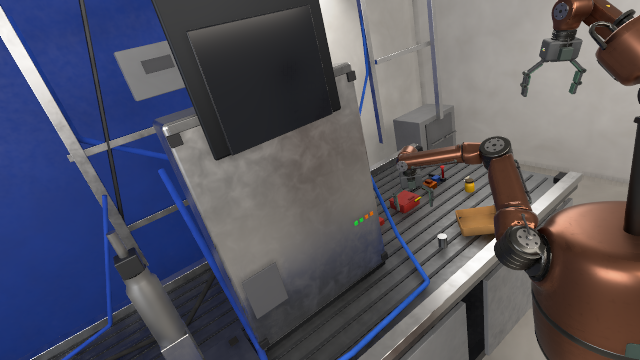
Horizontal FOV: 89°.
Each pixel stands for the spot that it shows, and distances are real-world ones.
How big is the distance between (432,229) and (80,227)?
2.662 m

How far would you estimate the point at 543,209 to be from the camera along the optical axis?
1.613m

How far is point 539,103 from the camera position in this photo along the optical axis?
11.069 ft

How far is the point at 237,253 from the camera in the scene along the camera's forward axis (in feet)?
3.697

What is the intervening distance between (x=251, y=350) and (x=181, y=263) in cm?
215.7

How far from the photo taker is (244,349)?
130.3 centimetres

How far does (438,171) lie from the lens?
2.307m

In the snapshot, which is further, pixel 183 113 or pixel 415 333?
pixel 415 333

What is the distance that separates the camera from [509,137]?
3781 millimetres

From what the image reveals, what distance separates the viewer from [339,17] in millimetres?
3524

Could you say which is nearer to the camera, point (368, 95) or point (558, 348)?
point (558, 348)

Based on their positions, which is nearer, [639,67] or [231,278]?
[639,67]

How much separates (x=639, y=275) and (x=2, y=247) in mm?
3437

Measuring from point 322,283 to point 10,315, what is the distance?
2679 millimetres

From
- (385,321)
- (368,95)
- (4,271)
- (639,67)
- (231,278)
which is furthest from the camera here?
(368,95)

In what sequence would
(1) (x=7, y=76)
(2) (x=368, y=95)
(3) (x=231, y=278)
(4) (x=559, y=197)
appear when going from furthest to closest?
(2) (x=368, y=95) > (1) (x=7, y=76) > (4) (x=559, y=197) > (3) (x=231, y=278)

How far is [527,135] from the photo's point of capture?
3607mm

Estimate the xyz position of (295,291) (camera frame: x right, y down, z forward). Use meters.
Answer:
(-0.098, 0.446, 1.315)

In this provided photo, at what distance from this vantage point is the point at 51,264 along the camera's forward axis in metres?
2.574

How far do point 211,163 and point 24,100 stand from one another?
2.181 metres

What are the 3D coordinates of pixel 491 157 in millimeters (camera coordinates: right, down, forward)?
(590, -77, 1131)

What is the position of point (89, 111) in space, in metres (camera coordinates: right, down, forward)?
(-1.743, -0.518, 2.487)

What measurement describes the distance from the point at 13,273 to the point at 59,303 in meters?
0.410
